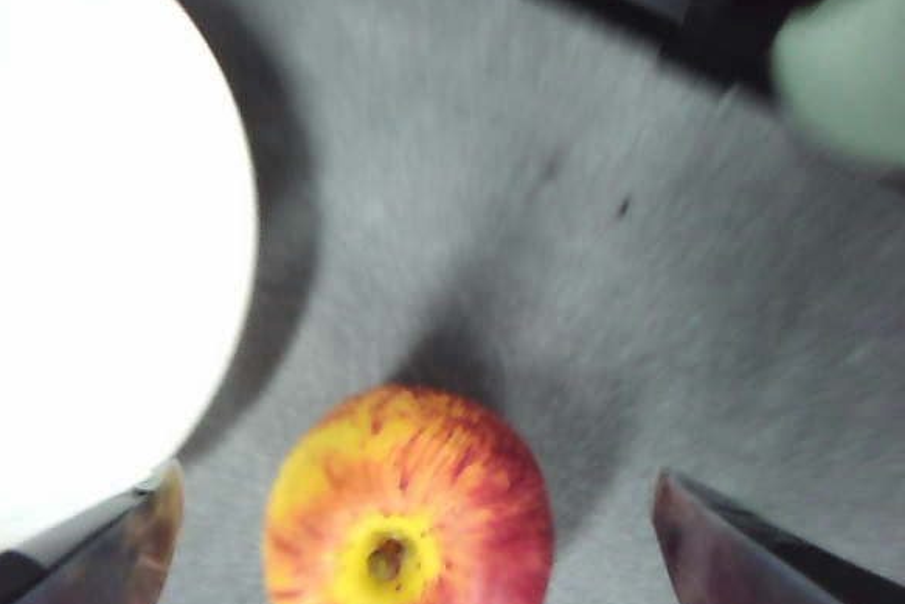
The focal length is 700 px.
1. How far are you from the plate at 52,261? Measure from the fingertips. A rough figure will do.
approximately 153 mm
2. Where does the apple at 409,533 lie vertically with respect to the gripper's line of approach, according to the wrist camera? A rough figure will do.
19 mm down
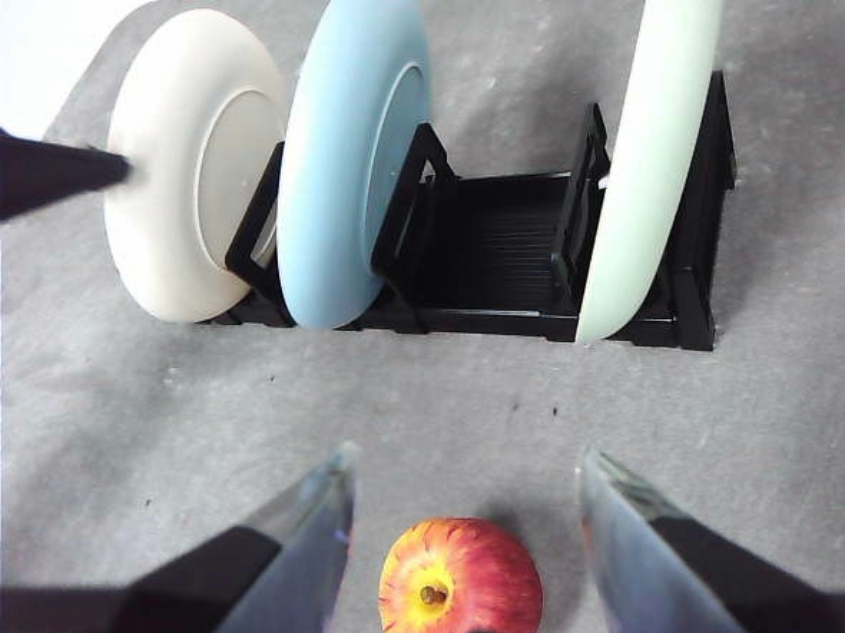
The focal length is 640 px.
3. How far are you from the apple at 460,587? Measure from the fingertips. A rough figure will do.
approximately 158 mm
